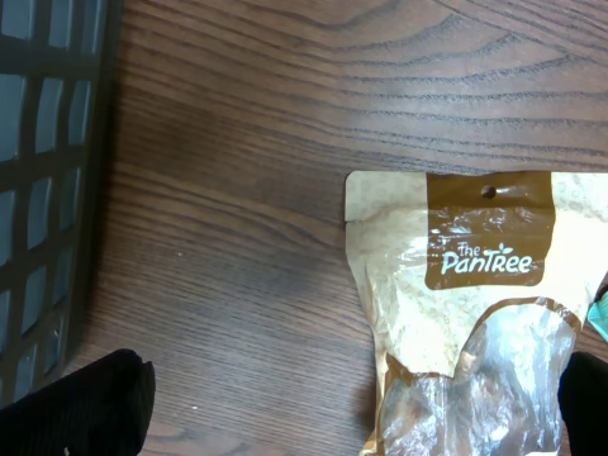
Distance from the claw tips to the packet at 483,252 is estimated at 14.6 cm.
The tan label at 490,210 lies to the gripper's right.
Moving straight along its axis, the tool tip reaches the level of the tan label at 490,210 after 12.7 cm.
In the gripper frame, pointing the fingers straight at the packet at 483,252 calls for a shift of 7.5 cm to the right and 3.5 cm down.
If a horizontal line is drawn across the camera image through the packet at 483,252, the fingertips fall below it.
